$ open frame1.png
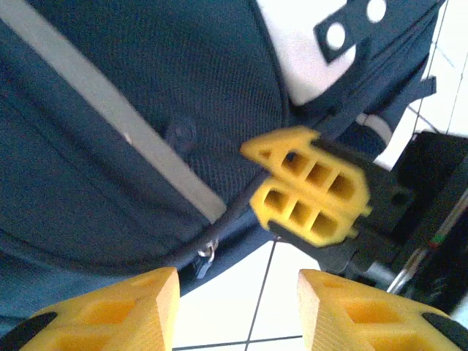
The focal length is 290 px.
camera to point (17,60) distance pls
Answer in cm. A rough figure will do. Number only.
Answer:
10
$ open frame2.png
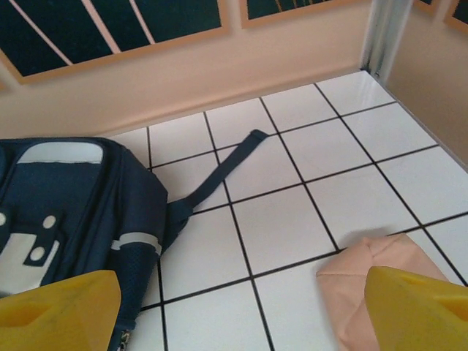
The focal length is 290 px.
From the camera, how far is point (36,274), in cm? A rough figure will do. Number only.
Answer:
28
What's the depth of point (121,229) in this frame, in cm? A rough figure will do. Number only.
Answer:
30
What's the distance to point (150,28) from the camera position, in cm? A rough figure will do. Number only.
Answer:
42
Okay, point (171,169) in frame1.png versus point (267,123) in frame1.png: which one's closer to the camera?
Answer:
point (171,169) in frame1.png
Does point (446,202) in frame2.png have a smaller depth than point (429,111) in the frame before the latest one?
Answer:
Yes.
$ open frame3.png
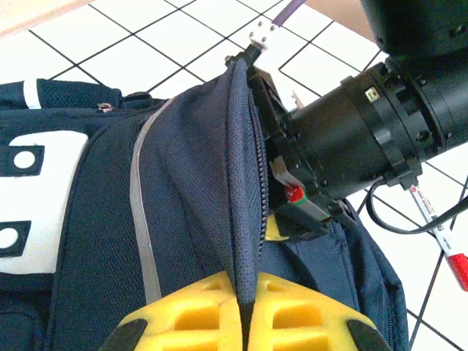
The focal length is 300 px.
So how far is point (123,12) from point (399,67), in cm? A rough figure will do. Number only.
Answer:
47
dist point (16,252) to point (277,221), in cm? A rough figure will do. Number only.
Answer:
19
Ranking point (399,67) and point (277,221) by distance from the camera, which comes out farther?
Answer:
point (277,221)
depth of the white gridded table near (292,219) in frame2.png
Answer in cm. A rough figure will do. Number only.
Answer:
35
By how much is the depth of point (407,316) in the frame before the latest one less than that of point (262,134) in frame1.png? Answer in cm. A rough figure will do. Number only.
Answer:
9
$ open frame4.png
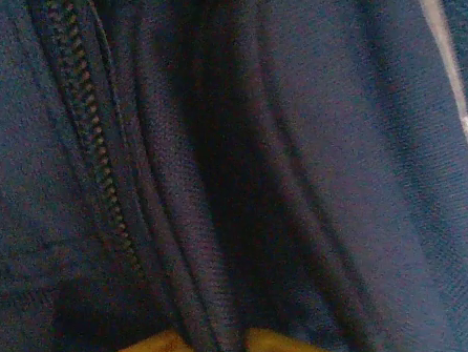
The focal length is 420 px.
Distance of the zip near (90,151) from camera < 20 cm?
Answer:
Yes.
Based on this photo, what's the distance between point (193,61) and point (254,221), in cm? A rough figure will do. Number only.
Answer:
4
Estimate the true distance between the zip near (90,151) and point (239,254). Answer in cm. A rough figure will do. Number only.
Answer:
4
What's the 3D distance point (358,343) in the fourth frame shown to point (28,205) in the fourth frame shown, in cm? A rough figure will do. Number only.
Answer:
8
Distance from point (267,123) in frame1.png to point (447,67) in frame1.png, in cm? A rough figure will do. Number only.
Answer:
41
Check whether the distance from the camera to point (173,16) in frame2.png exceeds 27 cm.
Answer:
Yes.
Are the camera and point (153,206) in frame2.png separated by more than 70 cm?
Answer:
No.
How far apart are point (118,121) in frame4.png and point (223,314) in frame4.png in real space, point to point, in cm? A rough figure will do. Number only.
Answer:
4
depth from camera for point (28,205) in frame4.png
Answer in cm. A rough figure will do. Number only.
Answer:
9
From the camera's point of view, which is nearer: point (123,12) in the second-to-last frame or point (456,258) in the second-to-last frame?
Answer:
point (456,258) in the second-to-last frame
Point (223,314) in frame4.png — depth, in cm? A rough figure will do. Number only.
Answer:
8
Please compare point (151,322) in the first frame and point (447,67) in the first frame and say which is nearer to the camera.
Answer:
point (151,322) in the first frame
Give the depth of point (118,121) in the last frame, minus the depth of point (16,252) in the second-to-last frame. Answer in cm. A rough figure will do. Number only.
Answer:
-14
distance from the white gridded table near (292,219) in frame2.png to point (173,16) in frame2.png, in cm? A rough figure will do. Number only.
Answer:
33
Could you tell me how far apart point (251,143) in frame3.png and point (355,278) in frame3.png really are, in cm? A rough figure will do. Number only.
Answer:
20
